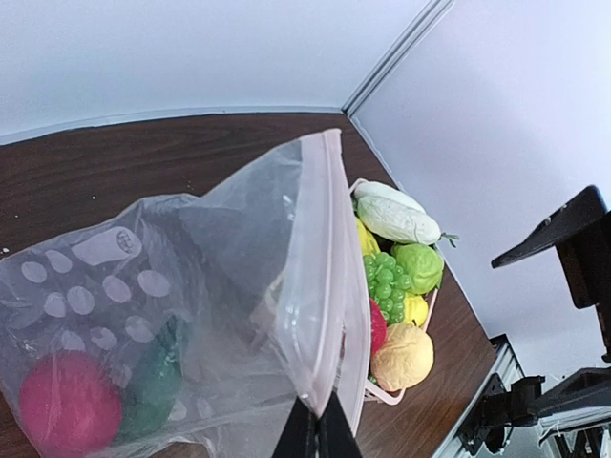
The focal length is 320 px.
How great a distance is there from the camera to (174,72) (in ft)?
1.447

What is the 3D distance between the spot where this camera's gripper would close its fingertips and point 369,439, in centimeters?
37.7

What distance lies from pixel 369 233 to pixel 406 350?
0.588 feet

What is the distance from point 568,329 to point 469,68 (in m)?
0.615

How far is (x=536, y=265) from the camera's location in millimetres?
573

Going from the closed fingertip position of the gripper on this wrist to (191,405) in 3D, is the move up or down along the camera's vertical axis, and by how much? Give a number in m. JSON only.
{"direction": "down", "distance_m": 0.108}

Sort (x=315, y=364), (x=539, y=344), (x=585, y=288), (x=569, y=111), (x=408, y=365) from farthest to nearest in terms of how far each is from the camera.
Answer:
(x=539, y=344), (x=569, y=111), (x=408, y=365), (x=585, y=288), (x=315, y=364)

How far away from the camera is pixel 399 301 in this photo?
0.378 meters

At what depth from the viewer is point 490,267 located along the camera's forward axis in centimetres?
64.9

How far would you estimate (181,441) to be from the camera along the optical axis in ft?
0.871

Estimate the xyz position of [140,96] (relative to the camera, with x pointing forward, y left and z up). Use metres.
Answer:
(0.441, 0.284, 0.233)

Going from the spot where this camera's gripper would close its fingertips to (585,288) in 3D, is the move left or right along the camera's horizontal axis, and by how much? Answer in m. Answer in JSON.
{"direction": "right", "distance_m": 0.200}

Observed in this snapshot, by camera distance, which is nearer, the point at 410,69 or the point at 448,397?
the point at 448,397

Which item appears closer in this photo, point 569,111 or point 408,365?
point 408,365

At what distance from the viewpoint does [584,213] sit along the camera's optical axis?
151 millimetres

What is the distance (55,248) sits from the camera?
28.4cm

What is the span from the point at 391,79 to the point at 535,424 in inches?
31.71

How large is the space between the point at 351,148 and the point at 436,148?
0.645 ft

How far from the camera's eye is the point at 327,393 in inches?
3.14

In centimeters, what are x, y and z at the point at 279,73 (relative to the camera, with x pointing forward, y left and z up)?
(57.7, 6.8, 32.6)

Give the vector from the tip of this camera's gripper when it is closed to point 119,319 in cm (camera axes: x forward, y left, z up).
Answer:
(19.0, 20.1, -3.0)

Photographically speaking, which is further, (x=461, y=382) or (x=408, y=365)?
(x=461, y=382)

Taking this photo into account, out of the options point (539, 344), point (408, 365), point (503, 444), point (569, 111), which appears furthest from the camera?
point (539, 344)

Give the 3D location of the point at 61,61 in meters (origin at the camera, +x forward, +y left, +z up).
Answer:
(0.297, 0.343, 0.241)

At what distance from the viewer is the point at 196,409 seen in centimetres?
26.6

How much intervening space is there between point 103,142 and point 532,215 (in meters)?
0.785

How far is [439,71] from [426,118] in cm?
11.8
